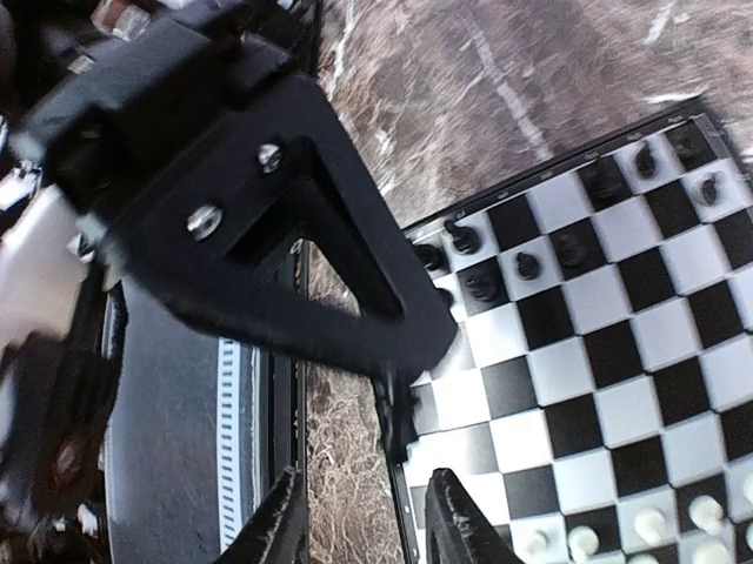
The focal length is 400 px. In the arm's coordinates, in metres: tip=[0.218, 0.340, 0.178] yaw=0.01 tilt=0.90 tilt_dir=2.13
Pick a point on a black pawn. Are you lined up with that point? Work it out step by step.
Black pawn: pixel (466, 241)
Spot straight below the gripper: (509, 432)
Error right in the image ≈ -0.016 m
Error up in the image ≈ 0.115 m
Image right, in the arm's axes = (cos(yaw), sin(yaw)) = (cos(0.01), sin(0.01)) = (1.000, 0.010)
Image up, in the arm's axes = (-sin(yaw), cos(yaw)) = (-0.010, 1.000)
Move = error right × image right + error up × image up = -0.016 × (1.000, 0.010) + 0.115 × (-0.010, 1.000) = (-0.017, 0.115) m
New position = tip + move = (0.218, 0.340) + (-0.017, 0.115) = (0.201, 0.455) m
Length of the move = √((-0.017)² + 0.115²) = 0.116 m
Lined up (within 0.02 m)? 0.116 ≥ 0.02, so no
